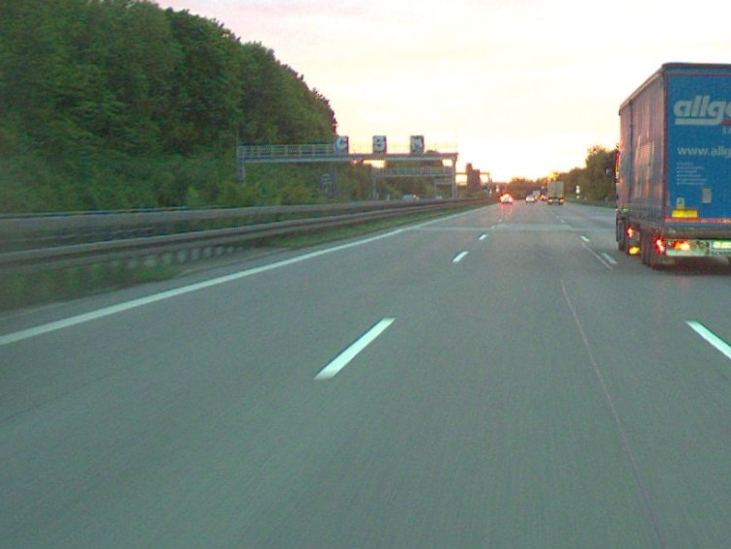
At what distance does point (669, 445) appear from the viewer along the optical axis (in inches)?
373

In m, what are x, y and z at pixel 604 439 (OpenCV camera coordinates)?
(1.51, 0.99, 9.80)

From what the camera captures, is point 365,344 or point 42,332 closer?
point 365,344

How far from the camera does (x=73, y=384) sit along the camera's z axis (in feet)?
42.5

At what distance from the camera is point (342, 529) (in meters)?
7.23

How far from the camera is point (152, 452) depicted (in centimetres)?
944

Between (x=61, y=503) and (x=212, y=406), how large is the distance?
11.6ft

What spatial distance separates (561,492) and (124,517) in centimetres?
216

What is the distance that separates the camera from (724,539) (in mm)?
6848

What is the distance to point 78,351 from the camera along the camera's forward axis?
1562 centimetres

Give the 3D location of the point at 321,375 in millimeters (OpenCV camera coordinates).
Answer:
(-358, 807, 13406)

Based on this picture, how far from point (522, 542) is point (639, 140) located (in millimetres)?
30938

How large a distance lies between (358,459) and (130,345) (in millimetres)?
7406

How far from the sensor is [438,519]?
291 inches

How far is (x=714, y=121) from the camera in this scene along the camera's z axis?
29065 millimetres

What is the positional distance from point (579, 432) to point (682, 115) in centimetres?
1990

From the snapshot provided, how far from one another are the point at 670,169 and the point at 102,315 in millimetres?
12632

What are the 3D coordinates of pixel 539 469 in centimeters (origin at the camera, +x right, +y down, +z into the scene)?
(98, 104, 877)

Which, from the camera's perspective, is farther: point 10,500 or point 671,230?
point 671,230

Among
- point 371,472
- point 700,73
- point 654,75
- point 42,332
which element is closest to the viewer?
point 371,472

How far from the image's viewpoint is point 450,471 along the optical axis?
874cm

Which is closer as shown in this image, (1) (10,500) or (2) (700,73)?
(1) (10,500)

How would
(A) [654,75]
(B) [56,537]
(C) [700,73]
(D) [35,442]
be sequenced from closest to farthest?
(B) [56,537] < (D) [35,442] < (C) [700,73] < (A) [654,75]
